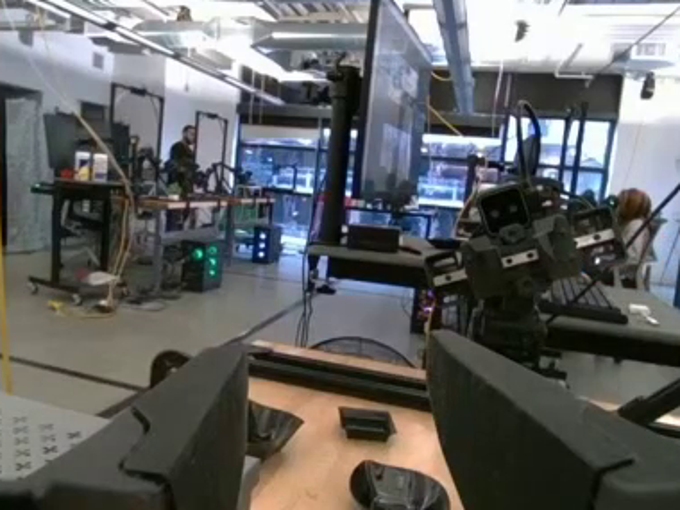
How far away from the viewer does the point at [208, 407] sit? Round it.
7 cm
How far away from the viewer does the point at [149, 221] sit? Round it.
499 cm
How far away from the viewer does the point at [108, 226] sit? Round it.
464 cm
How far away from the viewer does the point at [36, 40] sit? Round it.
500 cm
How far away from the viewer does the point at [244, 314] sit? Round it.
454 cm
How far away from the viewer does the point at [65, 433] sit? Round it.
25 cm
